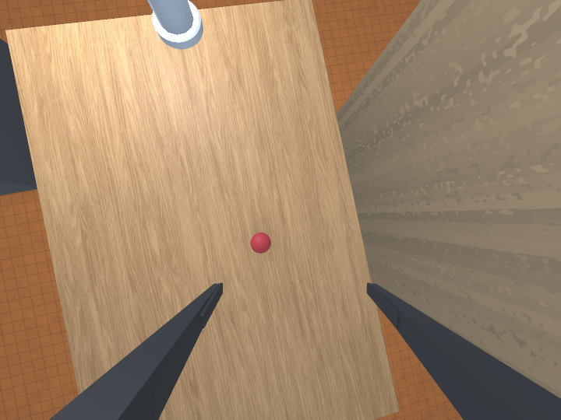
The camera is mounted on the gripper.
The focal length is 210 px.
Input: In this image, is the ball less than 500 millimetres from the tips of the fingers? Reply YES or NO.
Output: YES.
Input: Which way to the point at column 162, row 227 from the tool tip, left or right? Use a full sentence.
Output: Relative to my fingers, the point at column 162, row 227 is on my left.
Input: How far is it from the fingertips to the point at column 197, row 379 (mm)? Use a full sentence.
Output: Measured at the fingertips, my distance to the point at column 197, row 379 is 424 millimetres.
Input: how far left-right is the point at column 305, row 272 relative to the hand
(in mm) Use a full sentence.
Output: Laterally, the point at column 305, row 272 lies away from the gripper tips by 44 millimetres right.
Input: If we only count the gripper's forward direction, how far is the point at column 162, row 227 from the fingertips (mm)? Use a full sentence.
Output: Along where the gripper points, the separation between its tips and the point at column 162, row 227 is 276 millimetres.
Input: Estimate the camera's range to the point at column 305, row 272. (in mm) Use a full sentence.
Output: Seen from the camera, the point at column 305, row 272 lies at a depth of 432 millimetres.
